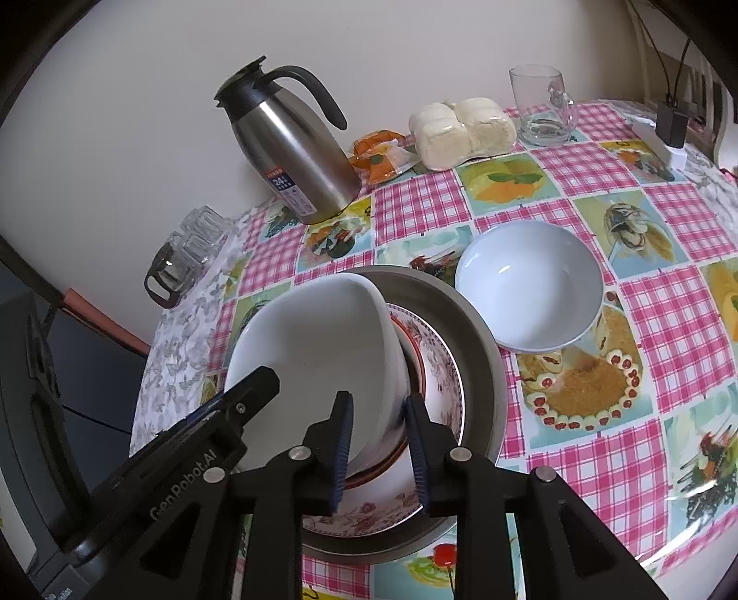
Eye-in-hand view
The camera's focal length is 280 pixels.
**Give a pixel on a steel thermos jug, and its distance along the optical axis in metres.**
(295, 153), 0.33m

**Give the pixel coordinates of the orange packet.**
(383, 155)

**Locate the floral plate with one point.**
(443, 388)

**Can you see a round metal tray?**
Yes

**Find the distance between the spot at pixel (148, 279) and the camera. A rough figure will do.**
Roughly 0.50m

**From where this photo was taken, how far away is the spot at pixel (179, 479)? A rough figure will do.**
Roughly 0.06m

